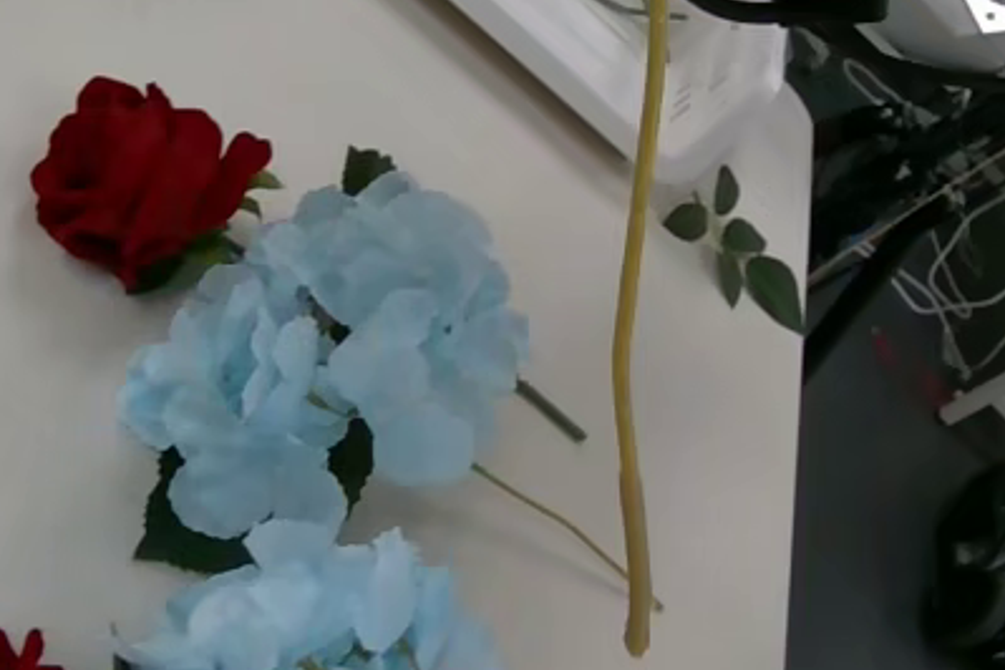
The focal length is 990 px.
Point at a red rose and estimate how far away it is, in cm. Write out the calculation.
Location: (124, 182)
Opposite edges: (59, 128), (217, 228)
Span in pixels = √((217 - 59)² + (228 - 128)²) = 187 px
True span ≈ 7.1 cm
Distance from the camera = focal length × true span / span in pixels = 990 × 7.1 / 187 = 37.6 cm
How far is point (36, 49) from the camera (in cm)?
44.6
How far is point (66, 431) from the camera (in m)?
0.366
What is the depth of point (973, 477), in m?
2.694
